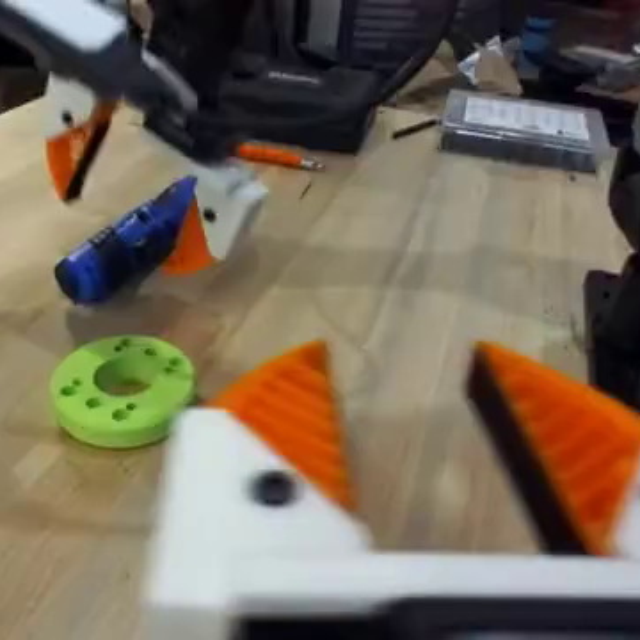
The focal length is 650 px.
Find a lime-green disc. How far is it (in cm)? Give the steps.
Location: (121, 384)
Opposite edges: (50, 392), (192, 392)
Apparent span = 192 - 50 = 142 px
True span ≈ 8.4 cm
Distance from the camera = focal length * true span / apparent span = 650 * 8.4 / 142 = 38.5 cm
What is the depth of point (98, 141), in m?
0.490
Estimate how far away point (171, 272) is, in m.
0.489
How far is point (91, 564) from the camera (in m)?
0.315
